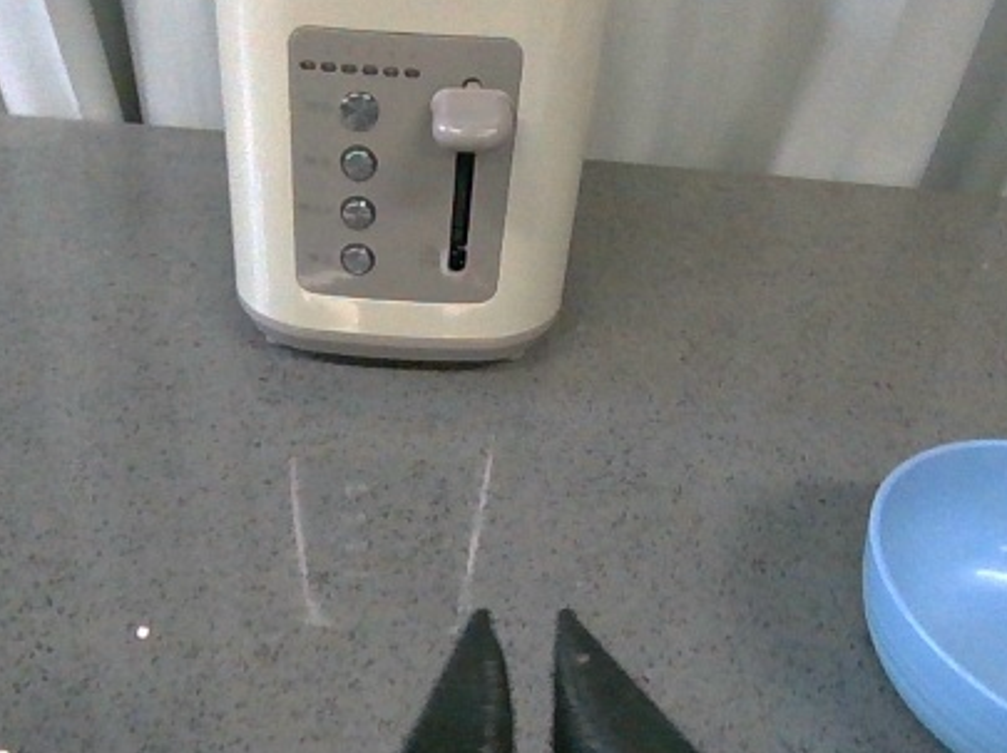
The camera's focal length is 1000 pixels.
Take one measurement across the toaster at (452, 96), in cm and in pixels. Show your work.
True size ≈ 14.6 cm
Edges: (225, 96), (590, 96)
Apparent size = 590 − 225 = 365 px
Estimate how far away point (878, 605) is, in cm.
30.7
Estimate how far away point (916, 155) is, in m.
0.632
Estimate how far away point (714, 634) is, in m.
0.359
